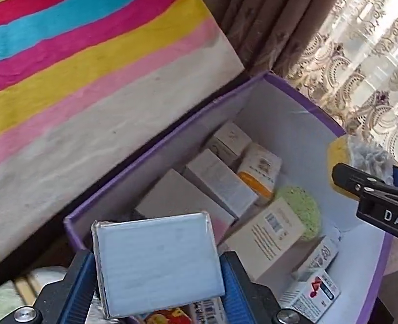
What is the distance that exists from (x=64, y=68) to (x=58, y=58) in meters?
0.016

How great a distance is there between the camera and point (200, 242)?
109 mm

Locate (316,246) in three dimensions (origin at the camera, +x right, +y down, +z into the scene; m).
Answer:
(0.157, 0.106, 0.363)

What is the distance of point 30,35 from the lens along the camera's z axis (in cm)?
27.2

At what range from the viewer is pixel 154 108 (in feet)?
0.872

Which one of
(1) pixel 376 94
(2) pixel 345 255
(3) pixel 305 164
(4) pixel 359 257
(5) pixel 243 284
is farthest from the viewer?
(1) pixel 376 94

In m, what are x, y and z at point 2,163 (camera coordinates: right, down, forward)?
(-0.142, 0.000, 0.187)

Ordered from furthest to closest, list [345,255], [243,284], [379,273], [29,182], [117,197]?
[345,255]
[379,273]
[117,197]
[29,182]
[243,284]

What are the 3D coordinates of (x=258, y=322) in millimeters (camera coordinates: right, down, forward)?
(18, 44, 75)

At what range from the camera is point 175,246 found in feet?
0.345

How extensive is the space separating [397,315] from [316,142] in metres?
1.002

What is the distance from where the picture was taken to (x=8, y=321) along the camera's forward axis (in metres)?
0.062

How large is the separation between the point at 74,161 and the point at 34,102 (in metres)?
0.071

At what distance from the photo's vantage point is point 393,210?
15.0cm

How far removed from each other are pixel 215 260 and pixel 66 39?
28.7 cm

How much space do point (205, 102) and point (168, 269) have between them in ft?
0.713

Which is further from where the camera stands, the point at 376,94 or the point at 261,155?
the point at 376,94

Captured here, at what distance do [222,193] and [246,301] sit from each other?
24.3 cm

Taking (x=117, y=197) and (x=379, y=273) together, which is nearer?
(x=117, y=197)

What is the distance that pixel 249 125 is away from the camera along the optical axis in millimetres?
421

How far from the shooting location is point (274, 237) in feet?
0.994

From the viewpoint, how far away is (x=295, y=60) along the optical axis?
0.943 metres

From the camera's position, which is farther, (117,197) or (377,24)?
(377,24)
